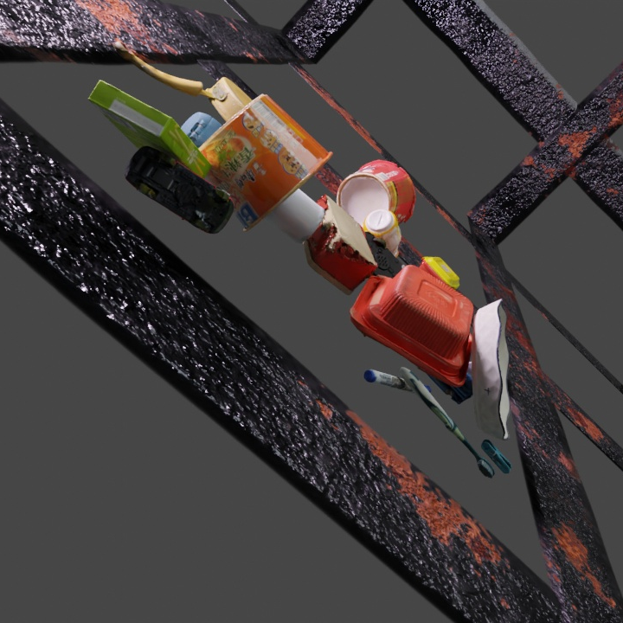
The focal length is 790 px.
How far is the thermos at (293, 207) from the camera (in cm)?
109.1
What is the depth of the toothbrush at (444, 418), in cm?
101.2
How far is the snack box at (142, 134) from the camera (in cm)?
86.3
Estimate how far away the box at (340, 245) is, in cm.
118.4
